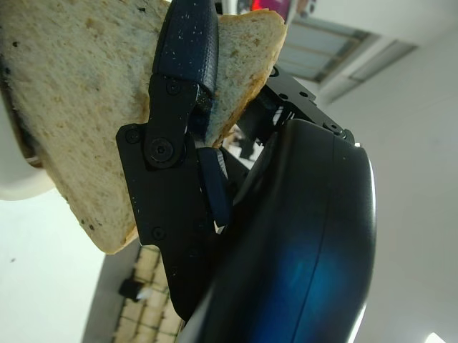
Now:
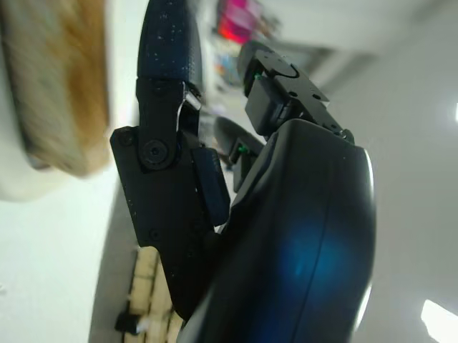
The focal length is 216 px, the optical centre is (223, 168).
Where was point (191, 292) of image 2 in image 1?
on the gripper
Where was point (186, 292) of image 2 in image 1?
on the gripper
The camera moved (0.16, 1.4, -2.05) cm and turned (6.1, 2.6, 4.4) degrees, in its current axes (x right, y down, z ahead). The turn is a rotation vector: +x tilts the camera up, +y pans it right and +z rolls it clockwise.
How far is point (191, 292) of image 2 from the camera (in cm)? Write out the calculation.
In image 1: it moves with the camera, so can't triangulate
Depth by eye ≈ 7.5 cm
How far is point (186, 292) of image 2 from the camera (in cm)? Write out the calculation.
In image 1: it moves with the camera, so can't triangulate
Depth by eye ≈ 7.5 cm
